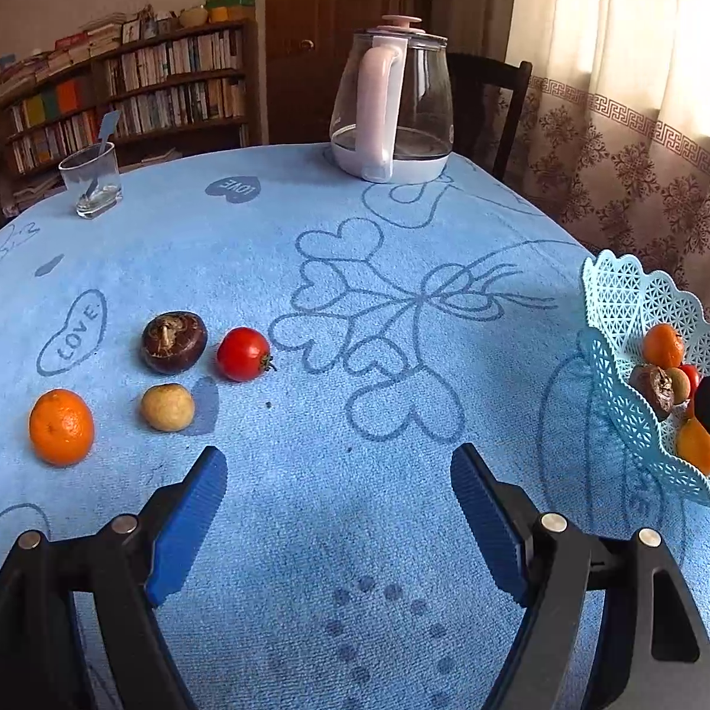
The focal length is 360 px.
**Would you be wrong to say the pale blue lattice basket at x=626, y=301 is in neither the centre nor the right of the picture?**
yes

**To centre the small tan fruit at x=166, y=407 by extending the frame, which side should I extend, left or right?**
left

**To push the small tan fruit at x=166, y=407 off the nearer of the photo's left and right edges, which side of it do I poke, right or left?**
right

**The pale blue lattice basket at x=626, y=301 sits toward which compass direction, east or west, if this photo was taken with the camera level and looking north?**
east

